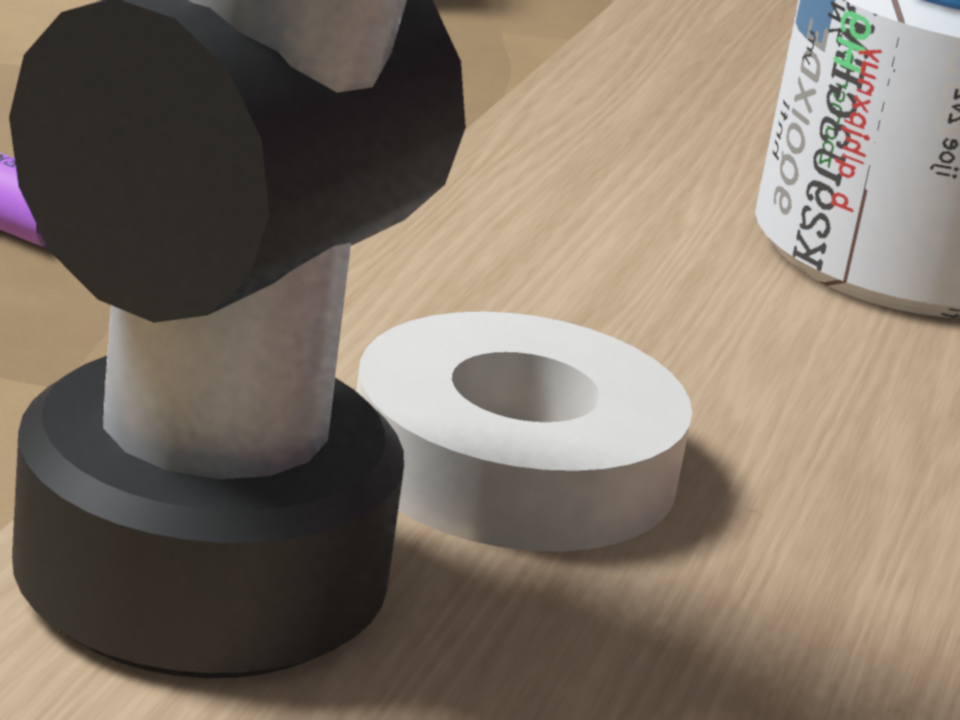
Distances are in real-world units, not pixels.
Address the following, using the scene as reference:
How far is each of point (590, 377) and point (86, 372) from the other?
117 millimetres

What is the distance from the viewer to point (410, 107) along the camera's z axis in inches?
15.27

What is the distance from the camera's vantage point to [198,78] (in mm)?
356

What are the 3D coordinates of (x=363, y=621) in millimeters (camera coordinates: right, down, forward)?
(-21, 48, 418)

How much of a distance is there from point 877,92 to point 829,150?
22 mm

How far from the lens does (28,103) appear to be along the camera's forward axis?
0.377m

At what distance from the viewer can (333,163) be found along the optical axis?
371mm

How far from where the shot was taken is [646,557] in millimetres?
465

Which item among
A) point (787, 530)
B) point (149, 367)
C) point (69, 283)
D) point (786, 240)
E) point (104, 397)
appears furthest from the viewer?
point (786, 240)

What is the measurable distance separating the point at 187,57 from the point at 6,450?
0.142m

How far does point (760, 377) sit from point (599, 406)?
0.261 feet

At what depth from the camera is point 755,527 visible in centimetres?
48.2

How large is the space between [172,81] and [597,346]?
170mm

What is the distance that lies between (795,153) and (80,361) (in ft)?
0.657

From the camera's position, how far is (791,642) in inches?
17.45

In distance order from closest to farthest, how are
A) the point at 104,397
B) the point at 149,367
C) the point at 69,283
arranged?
the point at 149,367 < the point at 104,397 < the point at 69,283

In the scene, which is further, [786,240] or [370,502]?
[786,240]

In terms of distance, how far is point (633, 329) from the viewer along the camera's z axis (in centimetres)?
56.2

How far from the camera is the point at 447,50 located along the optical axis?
1.305 ft

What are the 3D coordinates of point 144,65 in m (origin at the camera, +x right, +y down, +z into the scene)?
(-0.053, -0.047, 0.361)

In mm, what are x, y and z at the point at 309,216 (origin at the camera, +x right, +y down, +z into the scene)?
(-28, -23, 370)

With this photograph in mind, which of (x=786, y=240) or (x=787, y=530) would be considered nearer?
(x=787, y=530)
